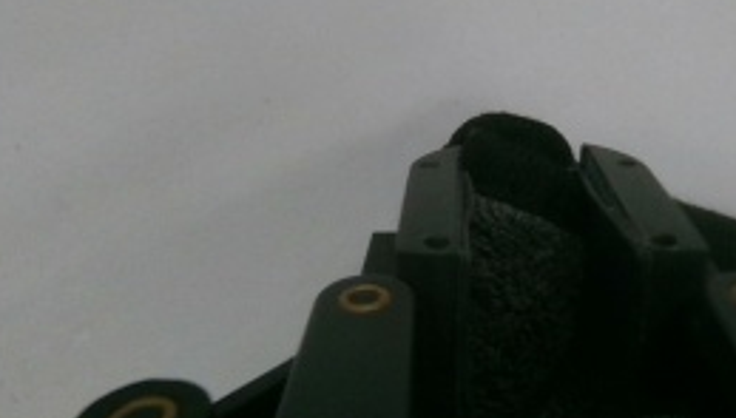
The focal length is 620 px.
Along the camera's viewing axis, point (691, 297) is 6.9 centimeters out.
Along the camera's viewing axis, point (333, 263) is 12.2 centimeters out.
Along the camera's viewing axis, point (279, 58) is 13.3 centimeters out.
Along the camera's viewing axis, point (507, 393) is 8.6 centimeters out.
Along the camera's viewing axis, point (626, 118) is 12.6 centimeters out.
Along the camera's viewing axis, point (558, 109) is 12.7 centimeters out.
